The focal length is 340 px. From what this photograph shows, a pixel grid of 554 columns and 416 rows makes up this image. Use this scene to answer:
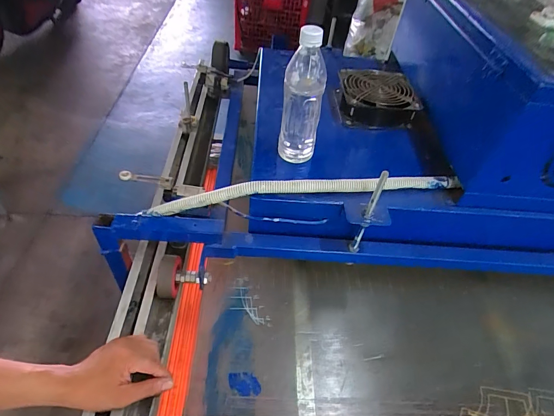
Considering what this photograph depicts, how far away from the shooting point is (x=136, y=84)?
2.400m

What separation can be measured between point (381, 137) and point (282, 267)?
0.328m

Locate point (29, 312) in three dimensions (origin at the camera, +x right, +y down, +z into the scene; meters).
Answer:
(-0.982, 0.412, 1.358)

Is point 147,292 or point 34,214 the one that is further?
point 34,214

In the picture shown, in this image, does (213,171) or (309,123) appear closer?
(309,123)

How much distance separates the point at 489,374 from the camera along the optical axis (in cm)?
54.7

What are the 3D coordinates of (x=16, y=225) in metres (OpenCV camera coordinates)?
(-1.186, 0.078, 1.559)

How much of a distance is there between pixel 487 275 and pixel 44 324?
4.938 ft

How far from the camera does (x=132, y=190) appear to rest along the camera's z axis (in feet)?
6.105

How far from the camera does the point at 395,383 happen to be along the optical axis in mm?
526

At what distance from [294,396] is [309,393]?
24mm

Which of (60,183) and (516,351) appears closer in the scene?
(516,351)

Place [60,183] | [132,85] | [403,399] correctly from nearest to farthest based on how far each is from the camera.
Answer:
[403,399], [60,183], [132,85]

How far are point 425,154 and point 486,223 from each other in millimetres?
161

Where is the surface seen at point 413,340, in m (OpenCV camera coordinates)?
(0.226, 0.220, 0.568)

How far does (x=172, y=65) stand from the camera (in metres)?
2.636

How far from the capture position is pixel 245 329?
564 mm

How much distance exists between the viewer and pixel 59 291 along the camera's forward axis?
1.424 metres

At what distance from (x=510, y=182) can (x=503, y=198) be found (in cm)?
3.8

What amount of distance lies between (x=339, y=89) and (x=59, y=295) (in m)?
1.381

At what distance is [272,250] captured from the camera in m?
0.582

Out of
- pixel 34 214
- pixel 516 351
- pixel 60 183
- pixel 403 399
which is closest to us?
pixel 403 399

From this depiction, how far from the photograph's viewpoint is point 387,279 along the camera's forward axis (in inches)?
24.89
